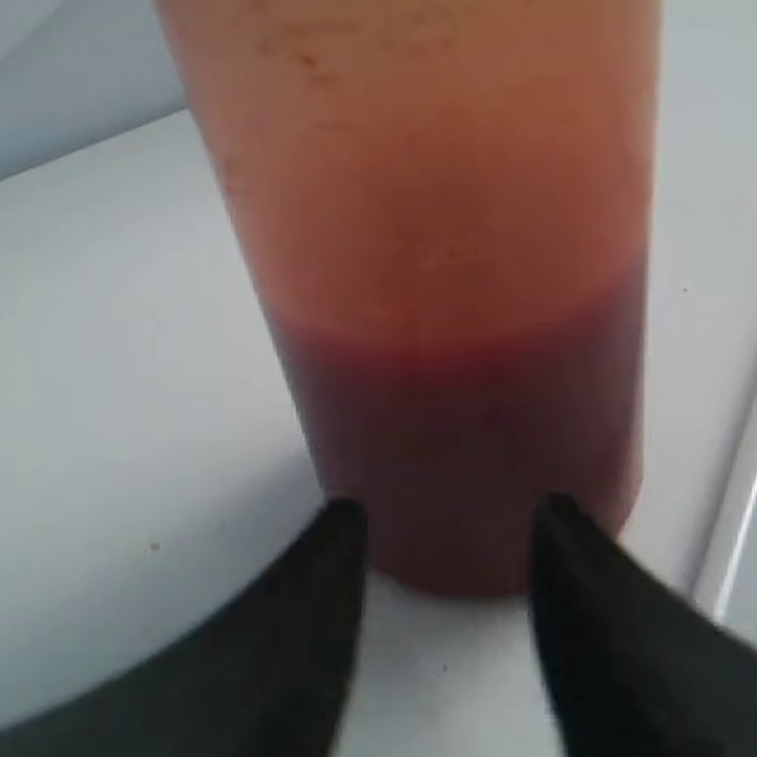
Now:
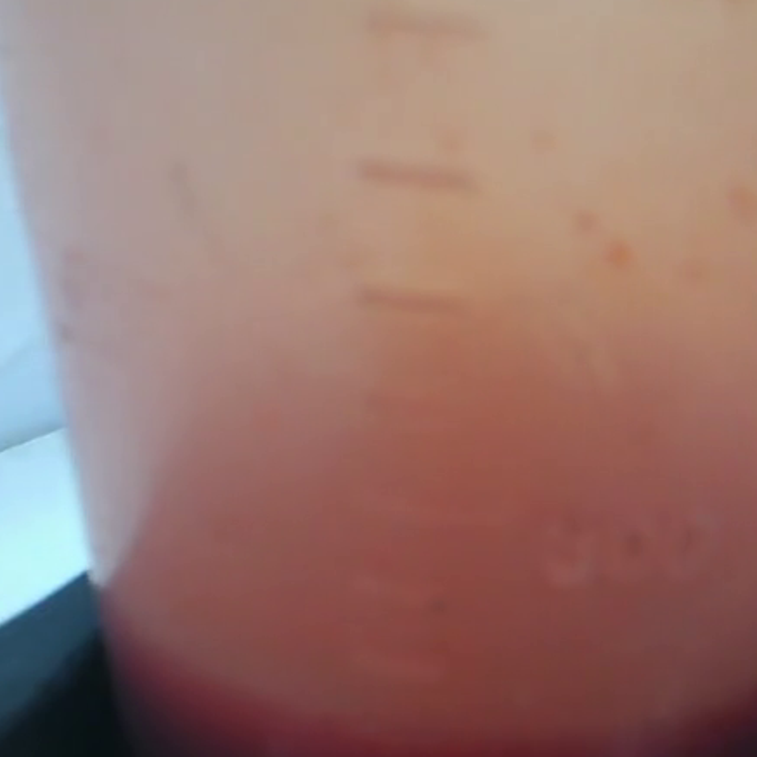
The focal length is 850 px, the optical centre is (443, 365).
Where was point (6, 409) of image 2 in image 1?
[53, 86]
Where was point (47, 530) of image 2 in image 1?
[120, 244]
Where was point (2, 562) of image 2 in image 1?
[66, 281]
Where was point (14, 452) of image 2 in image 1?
[74, 151]
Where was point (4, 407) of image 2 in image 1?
[50, 83]
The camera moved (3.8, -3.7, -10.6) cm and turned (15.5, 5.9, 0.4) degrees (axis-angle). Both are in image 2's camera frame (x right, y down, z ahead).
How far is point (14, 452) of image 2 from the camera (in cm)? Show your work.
In image 1: (74, 151)
Lens distortion: small
With the camera's turn undone = (74, 151) rotated by (-15.5, -5.9, -0.4) degrees = (-23, 384)
Disparity in y = 384 - 452 = -68 px
Pixels from centre = 384 - 365 = 19 px
Depth = (focal length * move down - pixels from centre * move ahead) / disparity = (850 * (-3.7) - 19 * (-10.6)) / (-68) = (-3145 - (-201.4)) / (-68) = -2943.6 / (-68) = 43.3 cm
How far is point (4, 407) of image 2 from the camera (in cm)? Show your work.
In image 1: (50, 83)
Lens distortion: small
With the camera's turn undone = (50, 83) rotated by (-15.5, -5.9, -0.4) degrees = (-40, 318)
Disparity in y = 318 - 407 = -89 px
Pixels from centre = 318 - 365 = -47 px
Depth = (focal length * move down - pixels from centre * move ahead) / disparity = (850 * (-3.7) - (-47) * (-10.6)) / (-89) = (-3145 - 498.2) / (-89) = -3643.2 / (-89) = 40.9 cm
